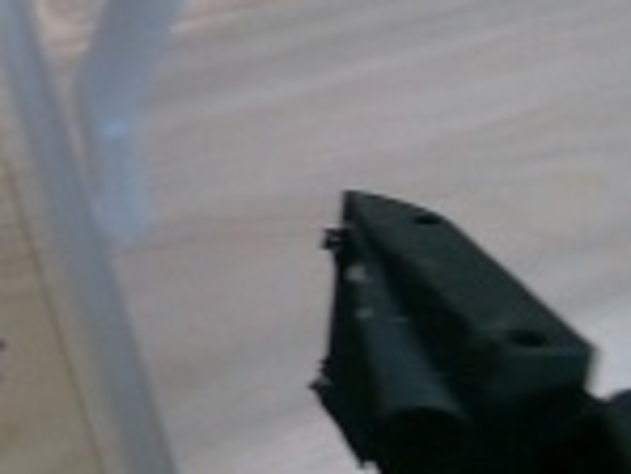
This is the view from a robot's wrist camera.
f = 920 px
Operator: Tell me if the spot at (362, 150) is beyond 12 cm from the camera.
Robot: Yes.
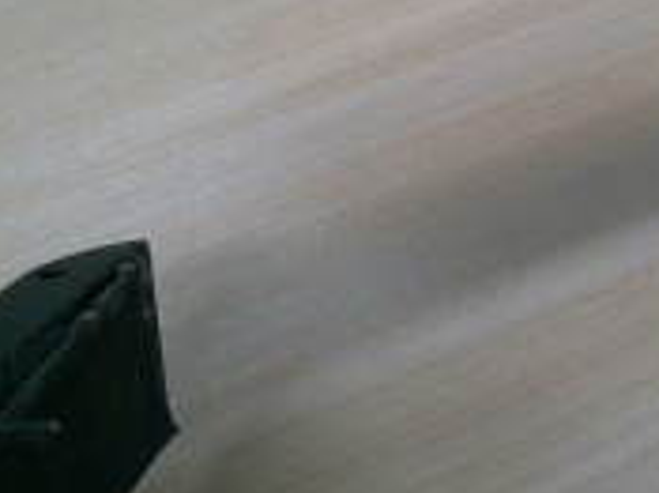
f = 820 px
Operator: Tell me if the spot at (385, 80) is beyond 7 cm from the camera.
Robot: Yes.
